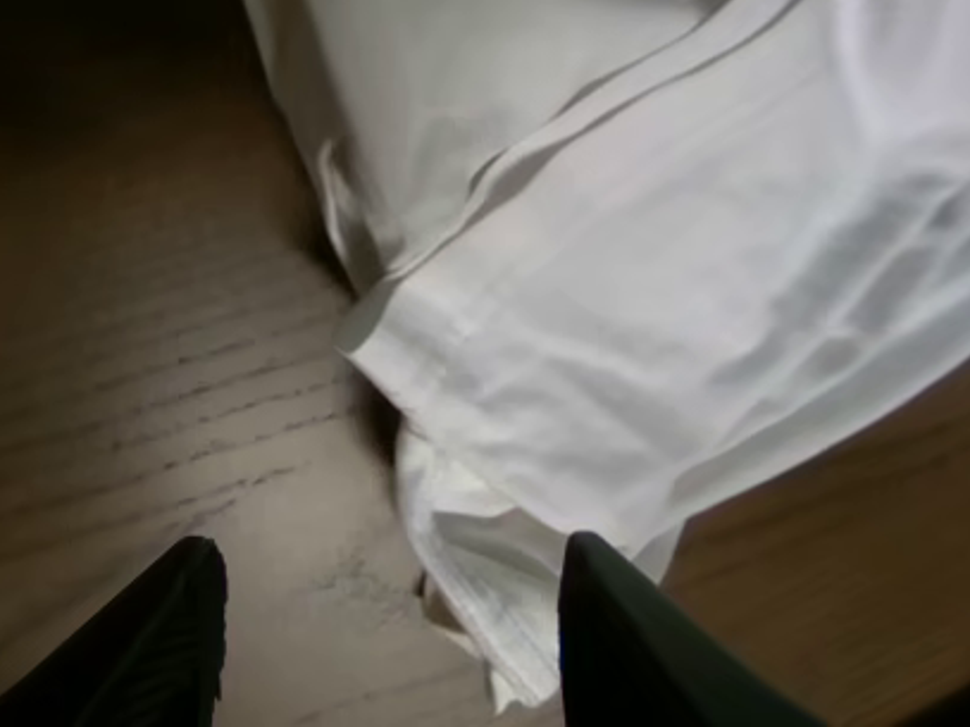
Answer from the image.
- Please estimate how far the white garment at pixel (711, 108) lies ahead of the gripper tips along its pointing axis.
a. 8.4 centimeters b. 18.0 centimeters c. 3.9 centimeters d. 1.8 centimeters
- a
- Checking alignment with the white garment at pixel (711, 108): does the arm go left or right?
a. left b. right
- b
